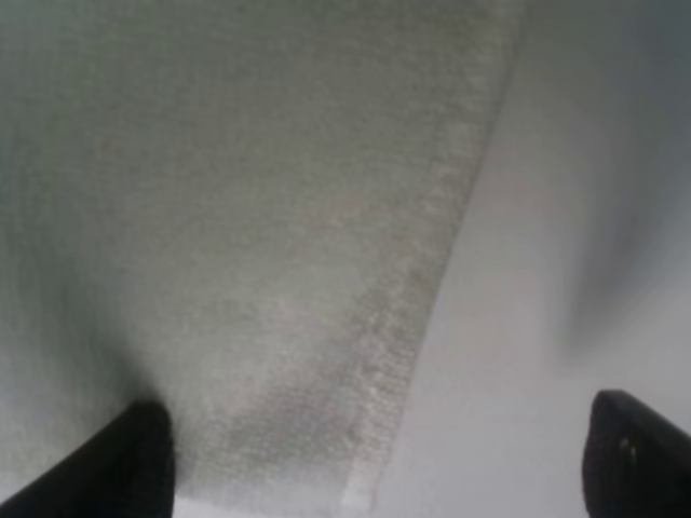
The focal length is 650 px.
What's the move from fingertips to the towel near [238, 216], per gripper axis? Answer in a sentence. Go 22 mm to the left, 41 mm up and 1 mm forward.
